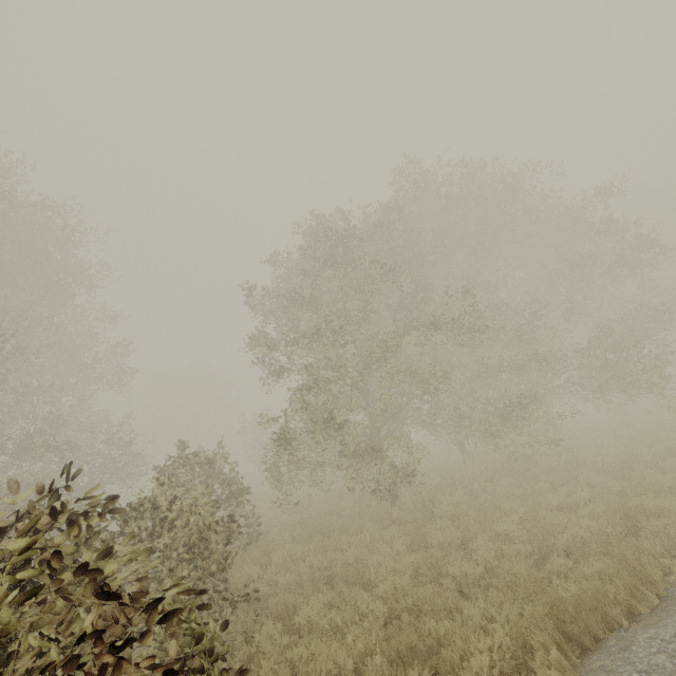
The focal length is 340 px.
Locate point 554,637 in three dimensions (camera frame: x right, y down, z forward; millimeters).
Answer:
(2714, 3762, 4246)

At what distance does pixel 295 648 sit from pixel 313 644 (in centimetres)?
28

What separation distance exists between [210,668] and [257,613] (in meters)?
4.15

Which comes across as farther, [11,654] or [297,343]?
[297,343]

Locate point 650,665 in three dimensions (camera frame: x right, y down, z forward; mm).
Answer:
(3189, 3351, 3453)

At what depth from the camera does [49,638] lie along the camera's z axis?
2.46 metres

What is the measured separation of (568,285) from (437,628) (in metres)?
16.4

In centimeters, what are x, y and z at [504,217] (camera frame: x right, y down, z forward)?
(834, -607, 1695)

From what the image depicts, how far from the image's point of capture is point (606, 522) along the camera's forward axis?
23.6ft

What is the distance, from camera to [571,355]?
49.0 ft

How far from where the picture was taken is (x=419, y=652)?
175 inches

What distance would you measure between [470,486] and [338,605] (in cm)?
640

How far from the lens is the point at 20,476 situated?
13062 millimetres

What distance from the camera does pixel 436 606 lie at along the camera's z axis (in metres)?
6.00

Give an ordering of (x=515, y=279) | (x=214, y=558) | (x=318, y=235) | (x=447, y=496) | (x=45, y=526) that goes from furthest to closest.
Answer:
(x=515, y=279), (x=318, y=235), (x=447, y=496), (x=214, y=558), (x=45, y=526)

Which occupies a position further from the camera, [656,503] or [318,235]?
[318,235]

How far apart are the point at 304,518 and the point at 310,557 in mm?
4715

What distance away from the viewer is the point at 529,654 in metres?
4.28

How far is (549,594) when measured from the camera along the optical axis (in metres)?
4.95

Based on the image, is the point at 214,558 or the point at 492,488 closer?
the point at 214,558

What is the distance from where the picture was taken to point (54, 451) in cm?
1396

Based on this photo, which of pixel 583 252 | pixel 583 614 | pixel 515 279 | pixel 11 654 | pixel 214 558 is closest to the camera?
pixel 11 654
